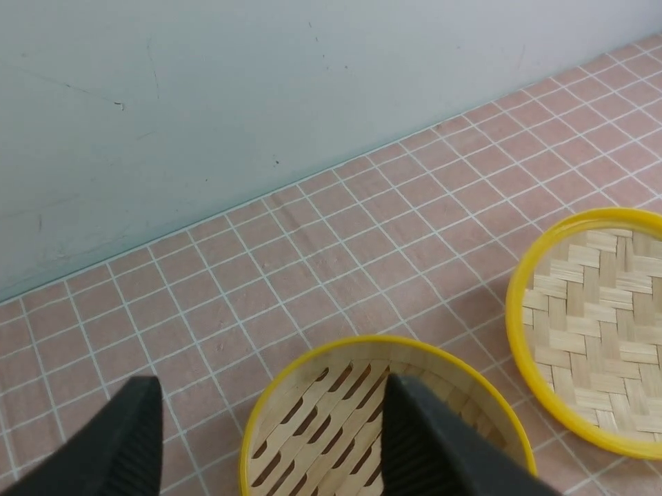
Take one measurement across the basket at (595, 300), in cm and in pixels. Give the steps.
Physical size ≈ 21.1 cm
Edges: (596, 210), (596, 444)
Apparent size = 444 − 210 = 234 px
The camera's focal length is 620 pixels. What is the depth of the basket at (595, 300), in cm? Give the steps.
Depth = focal length × physical size / apparent size = 620 × 21.1 / 234 = 55.9 cm
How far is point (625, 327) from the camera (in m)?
0.562
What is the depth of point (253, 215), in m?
0.714
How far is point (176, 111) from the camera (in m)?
0.594
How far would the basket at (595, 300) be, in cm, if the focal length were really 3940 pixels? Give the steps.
Depth = focal length × physical size / apparent size = 3940 × 21.1 / 234 = 355.3 cm
